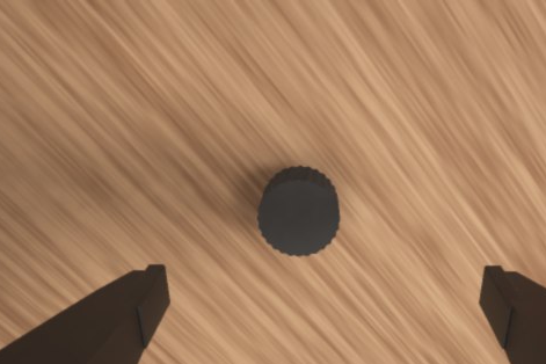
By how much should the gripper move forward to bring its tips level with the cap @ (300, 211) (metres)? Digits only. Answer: 0.052
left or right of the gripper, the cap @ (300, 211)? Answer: left
